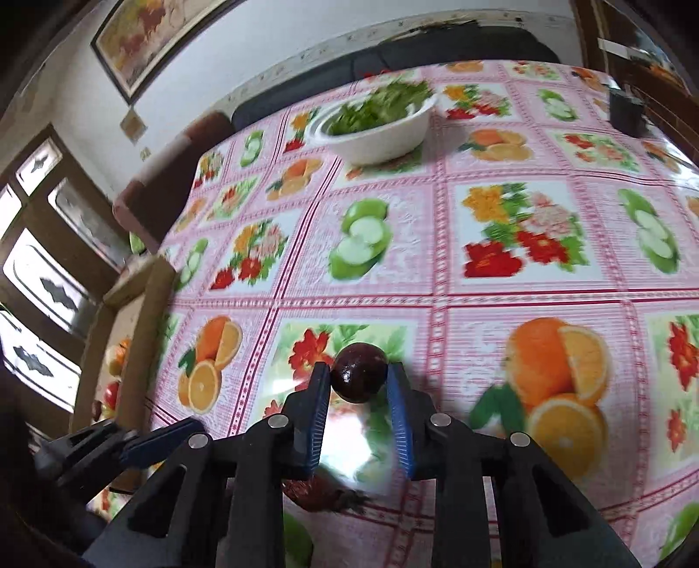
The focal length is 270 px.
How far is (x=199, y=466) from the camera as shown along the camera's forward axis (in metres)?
0.053

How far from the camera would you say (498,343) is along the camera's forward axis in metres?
0.126

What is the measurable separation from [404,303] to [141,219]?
1.396 metres

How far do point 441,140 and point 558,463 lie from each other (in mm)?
304

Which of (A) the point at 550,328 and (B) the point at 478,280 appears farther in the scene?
(B) the point at 478,280

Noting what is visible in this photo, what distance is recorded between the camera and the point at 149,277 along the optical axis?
31.2cm

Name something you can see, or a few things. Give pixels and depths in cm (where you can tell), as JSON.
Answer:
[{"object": "small black box", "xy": [626, 112]}, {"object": "dark purple round fruit", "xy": [359, 372], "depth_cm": 11.8}]

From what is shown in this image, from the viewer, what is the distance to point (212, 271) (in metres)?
0.274

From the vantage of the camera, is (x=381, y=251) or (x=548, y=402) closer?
(x=548, y=402)

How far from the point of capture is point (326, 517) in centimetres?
10.6

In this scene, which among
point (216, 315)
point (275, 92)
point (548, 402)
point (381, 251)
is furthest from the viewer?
point (275, 92)

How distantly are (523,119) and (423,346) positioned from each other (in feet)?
1.020

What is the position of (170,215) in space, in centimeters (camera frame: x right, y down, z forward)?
(-98.4, -45.1, 111.8)

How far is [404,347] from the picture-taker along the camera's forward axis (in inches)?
5.78

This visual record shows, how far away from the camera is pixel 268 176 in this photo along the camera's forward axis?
13.86 inches

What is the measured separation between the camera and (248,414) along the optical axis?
15.8 centimetres

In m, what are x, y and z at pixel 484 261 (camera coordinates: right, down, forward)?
(0.081, -0.025, 0.155)

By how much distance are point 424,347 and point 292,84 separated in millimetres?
1571
